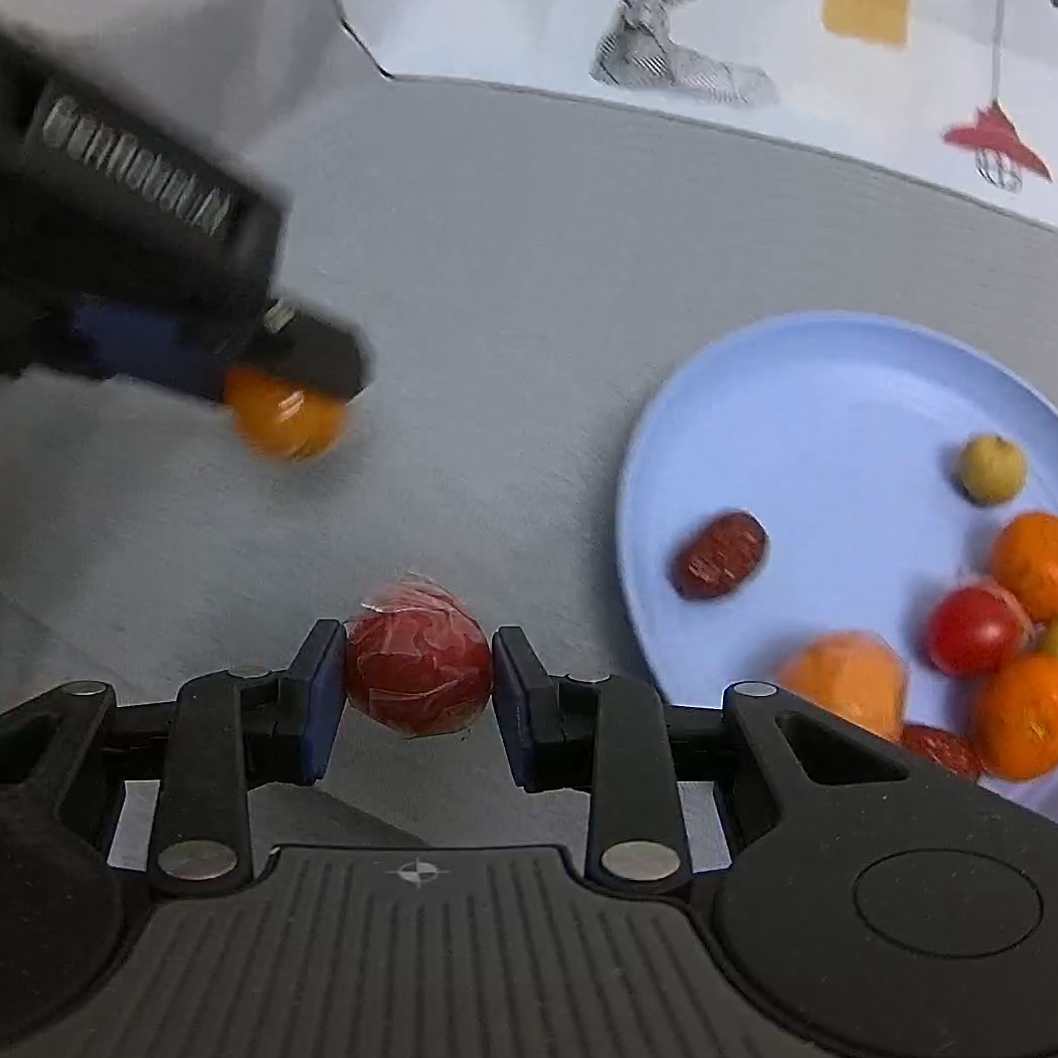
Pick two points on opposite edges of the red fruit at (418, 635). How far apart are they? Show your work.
Real size ≈ 3.0 cm
Opposite edges: (418, 581), (418, 735)
Apparent size = 735 - 581 = 154 px
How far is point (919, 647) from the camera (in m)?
0.20
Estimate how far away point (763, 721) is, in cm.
8.0
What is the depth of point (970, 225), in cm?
31.7
